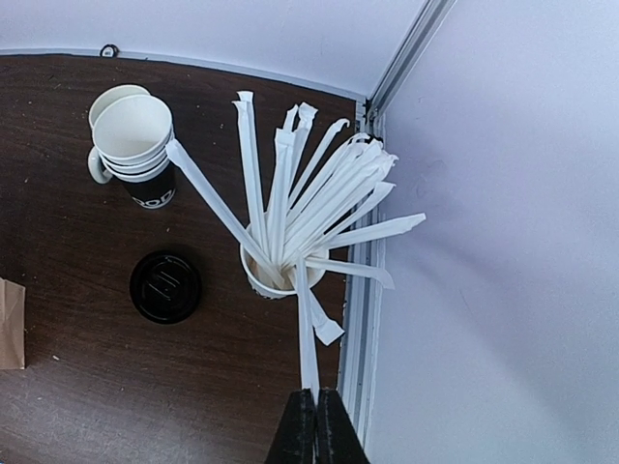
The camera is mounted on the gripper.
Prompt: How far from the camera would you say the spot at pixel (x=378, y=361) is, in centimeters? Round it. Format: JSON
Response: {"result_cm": 42}

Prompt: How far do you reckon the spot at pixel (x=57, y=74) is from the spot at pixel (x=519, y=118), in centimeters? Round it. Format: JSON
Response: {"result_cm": 73}

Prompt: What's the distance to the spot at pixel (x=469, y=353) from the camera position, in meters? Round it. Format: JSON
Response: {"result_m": 0.26}

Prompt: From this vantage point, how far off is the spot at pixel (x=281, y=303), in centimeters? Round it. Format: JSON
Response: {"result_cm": 41}

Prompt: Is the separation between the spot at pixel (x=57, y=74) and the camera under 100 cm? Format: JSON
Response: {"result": true}

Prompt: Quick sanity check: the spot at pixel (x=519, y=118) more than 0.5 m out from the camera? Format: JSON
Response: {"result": false}

